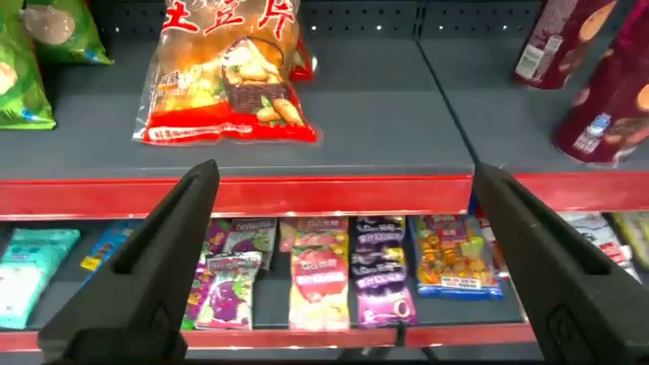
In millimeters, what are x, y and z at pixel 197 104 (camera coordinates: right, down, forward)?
(-126, -86, 326)

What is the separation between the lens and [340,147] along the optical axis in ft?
1.09

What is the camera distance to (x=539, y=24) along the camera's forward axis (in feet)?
1.24

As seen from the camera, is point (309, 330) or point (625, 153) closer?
point (625, 153)

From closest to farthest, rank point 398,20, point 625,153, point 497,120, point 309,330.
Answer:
1. point 625,153
2. point 497,120
3. point 398,20
4. point 309,330

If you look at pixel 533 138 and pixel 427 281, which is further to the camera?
pixel 427 281

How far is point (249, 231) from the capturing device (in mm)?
739

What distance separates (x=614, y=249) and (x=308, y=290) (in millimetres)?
633

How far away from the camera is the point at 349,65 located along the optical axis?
0.45 meters

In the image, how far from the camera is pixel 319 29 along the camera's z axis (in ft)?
1.66

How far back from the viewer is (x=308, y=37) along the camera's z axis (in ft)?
1.66

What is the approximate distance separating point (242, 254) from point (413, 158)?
469 millimetres

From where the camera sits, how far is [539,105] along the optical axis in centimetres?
38.6

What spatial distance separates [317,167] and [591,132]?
0.25 m

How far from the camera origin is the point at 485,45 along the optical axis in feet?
1.62

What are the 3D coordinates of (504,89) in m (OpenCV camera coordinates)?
(0.222, -0.127, 0.410)

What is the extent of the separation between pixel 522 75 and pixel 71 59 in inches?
23.36

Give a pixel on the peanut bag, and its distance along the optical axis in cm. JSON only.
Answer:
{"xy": [228, 70], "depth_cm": 31.8}
